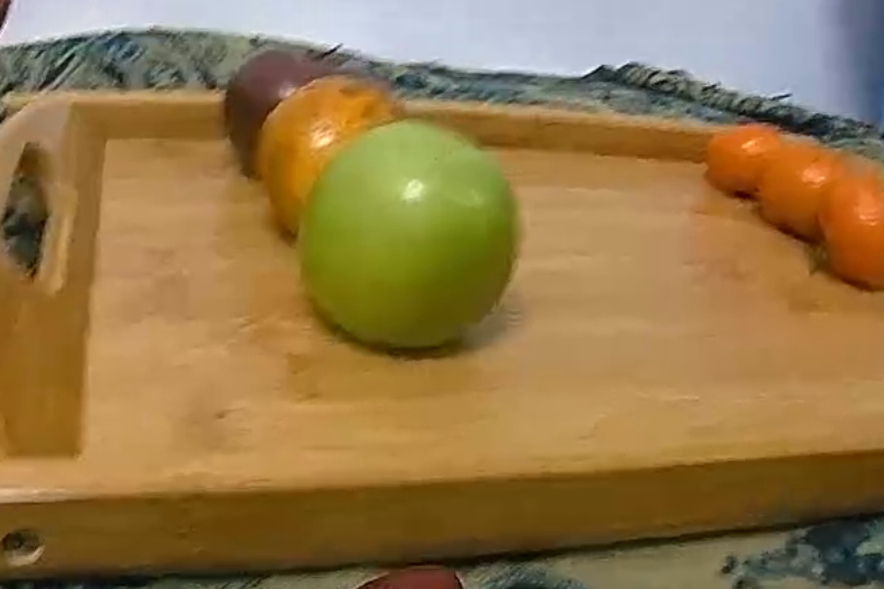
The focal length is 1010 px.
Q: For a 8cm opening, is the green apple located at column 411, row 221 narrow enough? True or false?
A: True.
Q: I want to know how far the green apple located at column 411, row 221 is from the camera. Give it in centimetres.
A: 24.7cm.
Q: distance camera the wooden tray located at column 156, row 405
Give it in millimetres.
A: 238mm.
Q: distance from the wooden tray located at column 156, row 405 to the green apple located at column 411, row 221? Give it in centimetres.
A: 7.7cm.
